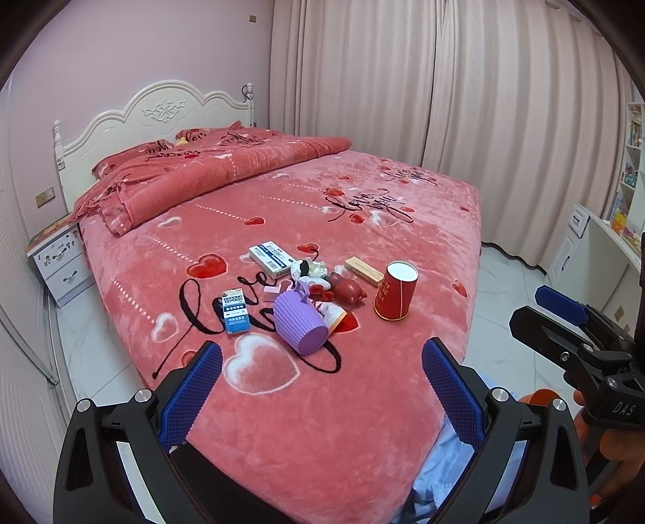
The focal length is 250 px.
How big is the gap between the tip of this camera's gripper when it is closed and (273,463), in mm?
197

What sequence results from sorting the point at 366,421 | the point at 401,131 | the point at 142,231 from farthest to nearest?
the point at 401,131 > the point at 142,231 > the point at 366,421

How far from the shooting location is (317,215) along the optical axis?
0.72 meters

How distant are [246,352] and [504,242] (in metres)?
2.12

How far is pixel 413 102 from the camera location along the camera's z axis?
57.87 inches

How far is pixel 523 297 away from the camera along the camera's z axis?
1.26 m

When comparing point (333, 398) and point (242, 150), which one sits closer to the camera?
point (333, 398)

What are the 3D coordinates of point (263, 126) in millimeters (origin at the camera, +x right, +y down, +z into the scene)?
(-615, -1620, 2264)

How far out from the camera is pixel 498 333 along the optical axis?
1.02 metres

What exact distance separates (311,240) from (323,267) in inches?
5.66

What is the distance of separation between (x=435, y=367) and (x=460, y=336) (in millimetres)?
380

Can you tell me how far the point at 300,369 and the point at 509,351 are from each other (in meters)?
1.17

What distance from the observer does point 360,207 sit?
779 mm

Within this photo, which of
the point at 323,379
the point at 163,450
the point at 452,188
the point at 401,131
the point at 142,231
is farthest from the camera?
the point at 401,131

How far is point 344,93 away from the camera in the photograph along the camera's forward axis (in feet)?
5.59

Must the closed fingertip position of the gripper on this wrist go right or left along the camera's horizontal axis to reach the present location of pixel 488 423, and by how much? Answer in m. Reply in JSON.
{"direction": "right", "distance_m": 0.055}

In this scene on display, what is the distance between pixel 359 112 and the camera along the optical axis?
174.6 cm

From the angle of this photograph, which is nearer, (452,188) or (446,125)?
(452,188)

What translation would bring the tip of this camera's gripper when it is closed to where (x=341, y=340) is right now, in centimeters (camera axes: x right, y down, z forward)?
(3.2, 5.9, 23.2)

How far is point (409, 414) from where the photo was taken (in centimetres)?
27.3

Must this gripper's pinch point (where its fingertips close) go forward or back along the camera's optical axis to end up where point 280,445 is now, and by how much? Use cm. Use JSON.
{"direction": "forward", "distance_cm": 10.0}

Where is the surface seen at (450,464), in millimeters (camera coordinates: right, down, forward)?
(170, 245, 222)

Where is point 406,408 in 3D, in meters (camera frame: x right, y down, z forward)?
(0.113, 0.171, 0.279)

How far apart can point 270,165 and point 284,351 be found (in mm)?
1038

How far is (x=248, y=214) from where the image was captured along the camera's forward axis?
0.72 metres

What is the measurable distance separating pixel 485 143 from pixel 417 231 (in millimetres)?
1442
